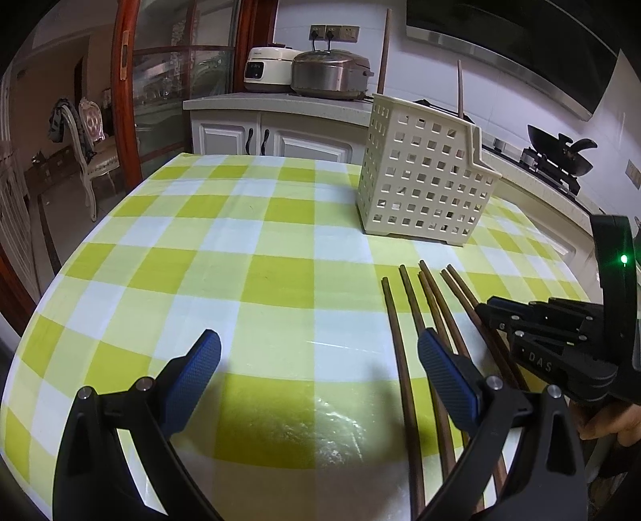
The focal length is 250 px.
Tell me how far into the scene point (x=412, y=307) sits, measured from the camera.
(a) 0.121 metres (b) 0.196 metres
b
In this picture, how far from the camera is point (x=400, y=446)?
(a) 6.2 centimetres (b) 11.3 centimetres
b
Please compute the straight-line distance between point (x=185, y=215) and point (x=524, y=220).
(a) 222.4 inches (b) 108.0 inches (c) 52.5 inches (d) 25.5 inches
d
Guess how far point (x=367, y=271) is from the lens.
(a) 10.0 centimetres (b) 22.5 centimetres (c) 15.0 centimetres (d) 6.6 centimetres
b
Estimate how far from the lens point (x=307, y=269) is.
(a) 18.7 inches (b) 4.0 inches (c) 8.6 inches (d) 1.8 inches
c
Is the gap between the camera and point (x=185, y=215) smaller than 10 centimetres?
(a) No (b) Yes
a
